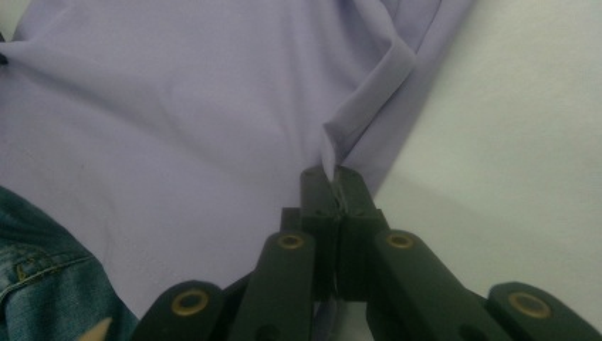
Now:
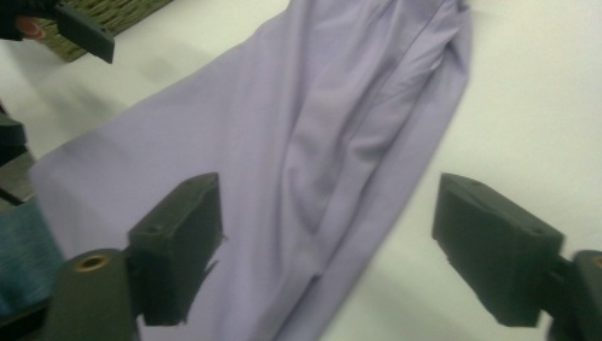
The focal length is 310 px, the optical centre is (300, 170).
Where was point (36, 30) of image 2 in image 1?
out of view
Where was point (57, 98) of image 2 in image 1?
out of view
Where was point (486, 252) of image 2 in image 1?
on the gripper
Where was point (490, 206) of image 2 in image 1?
on the gripper
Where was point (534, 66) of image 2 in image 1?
out of view
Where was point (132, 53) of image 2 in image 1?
out of view
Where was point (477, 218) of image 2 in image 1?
on the gripper
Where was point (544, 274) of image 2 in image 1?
on the gripper
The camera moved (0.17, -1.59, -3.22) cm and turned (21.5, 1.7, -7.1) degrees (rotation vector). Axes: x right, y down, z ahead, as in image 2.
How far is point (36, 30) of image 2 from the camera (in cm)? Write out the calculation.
Match in image 1: out of view, so can't triangulate
Estimated depth ≈ 21.2 cm
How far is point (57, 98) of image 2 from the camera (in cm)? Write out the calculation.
Match in image 1: out of view, so can't triangulate
Estimated depth ≈ 29.1 cm
